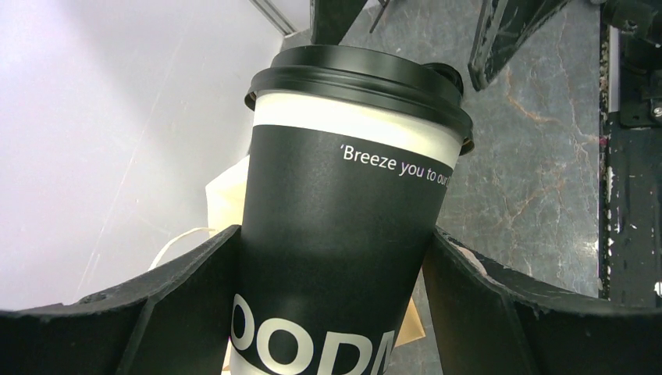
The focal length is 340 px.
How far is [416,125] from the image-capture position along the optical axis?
10.2 centimetres

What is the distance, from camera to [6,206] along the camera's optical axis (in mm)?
523

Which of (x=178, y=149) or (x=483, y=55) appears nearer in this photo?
(x=483, y=55)

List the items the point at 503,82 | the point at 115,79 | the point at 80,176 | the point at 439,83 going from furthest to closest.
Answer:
the point at 115,79 > the point at 80,176 > the point at 503,82 > the point at 439,83

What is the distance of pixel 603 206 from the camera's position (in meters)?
0.41

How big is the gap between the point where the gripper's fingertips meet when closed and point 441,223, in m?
0.40

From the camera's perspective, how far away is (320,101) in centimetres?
9.8

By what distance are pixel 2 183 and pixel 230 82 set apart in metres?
0.48

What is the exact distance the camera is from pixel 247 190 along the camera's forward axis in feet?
0.40

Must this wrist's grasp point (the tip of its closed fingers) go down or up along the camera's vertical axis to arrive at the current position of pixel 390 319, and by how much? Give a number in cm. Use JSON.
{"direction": "down", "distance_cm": 2.7}

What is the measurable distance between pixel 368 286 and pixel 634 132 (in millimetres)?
489

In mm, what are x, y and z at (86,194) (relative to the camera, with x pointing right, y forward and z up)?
(-453, 604, -11)

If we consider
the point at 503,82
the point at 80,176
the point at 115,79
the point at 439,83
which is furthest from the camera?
the point at 115,79

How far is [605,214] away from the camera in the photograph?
0.41 m

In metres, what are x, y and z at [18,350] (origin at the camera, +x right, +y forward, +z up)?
(-0.042, 0.044, -0.021)

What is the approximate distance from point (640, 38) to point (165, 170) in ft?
2.64

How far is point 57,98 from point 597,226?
834mm

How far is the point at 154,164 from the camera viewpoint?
69.9 cm

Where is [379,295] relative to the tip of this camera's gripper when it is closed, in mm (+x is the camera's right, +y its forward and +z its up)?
(16, -40, -16)

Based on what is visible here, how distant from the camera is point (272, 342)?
0.353ft

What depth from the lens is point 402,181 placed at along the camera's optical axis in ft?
0.34

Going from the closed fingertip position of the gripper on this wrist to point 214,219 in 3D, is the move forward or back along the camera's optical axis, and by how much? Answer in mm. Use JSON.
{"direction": "forward", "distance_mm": 245}

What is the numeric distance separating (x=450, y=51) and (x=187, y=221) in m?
0.65

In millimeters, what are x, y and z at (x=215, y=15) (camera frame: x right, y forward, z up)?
(-289, 797, 413)

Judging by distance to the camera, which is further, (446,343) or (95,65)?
(95,65)

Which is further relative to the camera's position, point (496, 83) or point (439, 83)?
point (496, 83)

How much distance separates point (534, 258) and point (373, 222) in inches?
16.40
